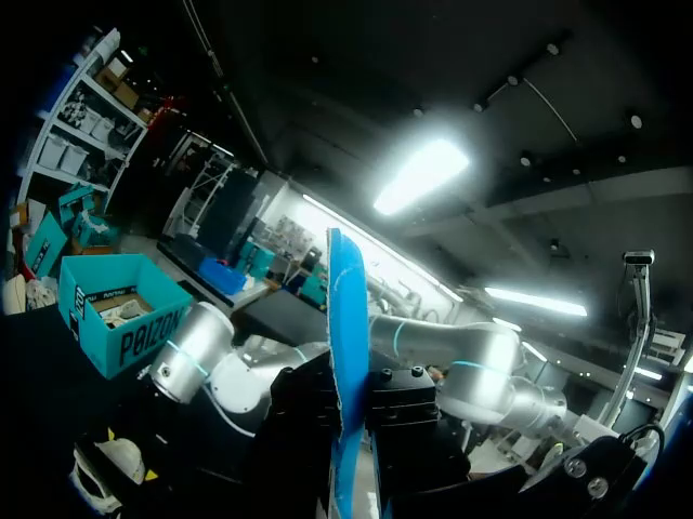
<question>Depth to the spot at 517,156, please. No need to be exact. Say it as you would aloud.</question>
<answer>one hundred seventy-five centimetres</answer>
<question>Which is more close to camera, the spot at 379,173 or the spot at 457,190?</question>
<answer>the spot at 457,190</answer>
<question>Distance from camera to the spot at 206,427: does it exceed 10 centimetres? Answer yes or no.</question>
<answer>yes</answer>
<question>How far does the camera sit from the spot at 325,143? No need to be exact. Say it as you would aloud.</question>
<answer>three hundred eighty-six centimetres</answer>
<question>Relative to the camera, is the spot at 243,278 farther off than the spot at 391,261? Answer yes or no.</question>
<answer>no</answer>
